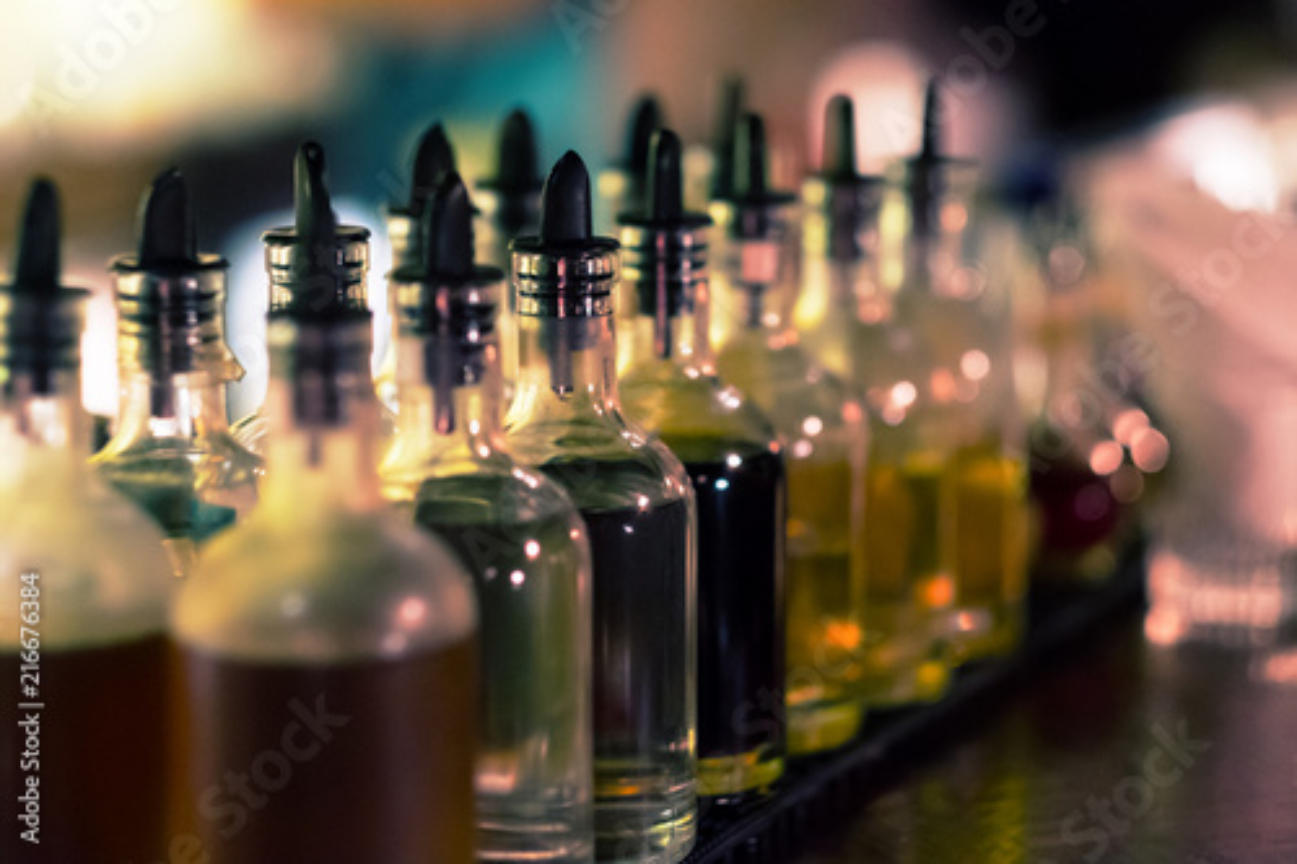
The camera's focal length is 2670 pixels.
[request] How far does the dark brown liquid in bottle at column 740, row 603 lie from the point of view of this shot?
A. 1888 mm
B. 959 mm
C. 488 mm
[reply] B
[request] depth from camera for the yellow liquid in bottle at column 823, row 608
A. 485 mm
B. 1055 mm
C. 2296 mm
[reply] B
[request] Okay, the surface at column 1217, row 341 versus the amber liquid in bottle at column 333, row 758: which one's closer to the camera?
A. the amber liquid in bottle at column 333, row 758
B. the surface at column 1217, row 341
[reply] A
